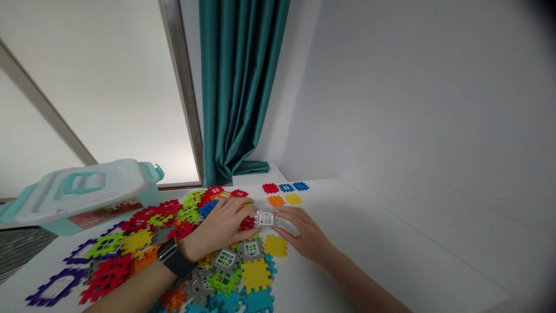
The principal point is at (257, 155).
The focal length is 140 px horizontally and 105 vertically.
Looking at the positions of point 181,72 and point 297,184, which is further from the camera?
point 181,72

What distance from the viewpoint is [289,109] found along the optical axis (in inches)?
40.59

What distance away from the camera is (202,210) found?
383 millimetres

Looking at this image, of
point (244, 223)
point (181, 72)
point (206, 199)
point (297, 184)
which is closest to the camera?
point (244, 223)

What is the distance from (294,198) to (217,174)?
0.83m

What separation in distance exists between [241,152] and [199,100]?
54.8 cm

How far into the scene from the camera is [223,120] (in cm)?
79.6

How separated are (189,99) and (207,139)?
0.33 m

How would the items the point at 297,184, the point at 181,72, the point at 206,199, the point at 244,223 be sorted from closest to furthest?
the point at 244,223, the point at 206,199, the point at 297,184, the point at 181,72

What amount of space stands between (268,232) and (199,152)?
2.985 feet

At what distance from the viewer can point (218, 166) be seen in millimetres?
1069

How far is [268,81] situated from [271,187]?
69.9 cm

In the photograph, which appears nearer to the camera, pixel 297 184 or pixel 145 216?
pixel 145 216

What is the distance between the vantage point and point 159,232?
0.33 meters

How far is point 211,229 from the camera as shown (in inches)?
9.89

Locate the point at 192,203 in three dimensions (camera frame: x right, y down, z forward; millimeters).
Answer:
(-200, 194, 417)

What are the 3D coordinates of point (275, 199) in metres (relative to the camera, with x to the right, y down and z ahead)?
(0.065, 0.203, 0.478)

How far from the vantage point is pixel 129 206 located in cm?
37.5

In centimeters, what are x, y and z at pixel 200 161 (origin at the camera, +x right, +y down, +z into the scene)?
(-47.2, 5.6, 112.7)

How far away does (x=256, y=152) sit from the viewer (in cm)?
117.6

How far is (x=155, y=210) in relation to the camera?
0.40 m

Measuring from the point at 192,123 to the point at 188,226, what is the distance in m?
0.83

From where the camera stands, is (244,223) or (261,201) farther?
(261,201)
